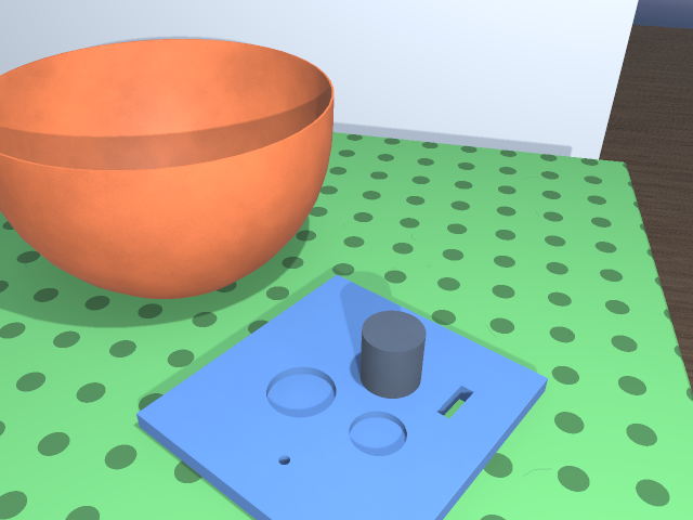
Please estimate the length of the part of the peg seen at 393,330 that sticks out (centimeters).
3.1

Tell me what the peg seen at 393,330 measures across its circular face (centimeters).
3.1

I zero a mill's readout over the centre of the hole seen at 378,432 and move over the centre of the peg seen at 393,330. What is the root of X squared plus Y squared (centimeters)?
3.9

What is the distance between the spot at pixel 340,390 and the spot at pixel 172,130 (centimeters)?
26.9

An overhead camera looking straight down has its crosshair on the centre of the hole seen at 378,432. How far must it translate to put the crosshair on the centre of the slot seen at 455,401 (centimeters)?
4.4

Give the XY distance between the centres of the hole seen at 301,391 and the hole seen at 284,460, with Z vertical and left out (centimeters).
4.3

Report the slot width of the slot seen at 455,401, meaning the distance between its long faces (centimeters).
0.7

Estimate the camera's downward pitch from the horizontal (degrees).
34

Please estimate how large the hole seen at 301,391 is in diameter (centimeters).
3.5

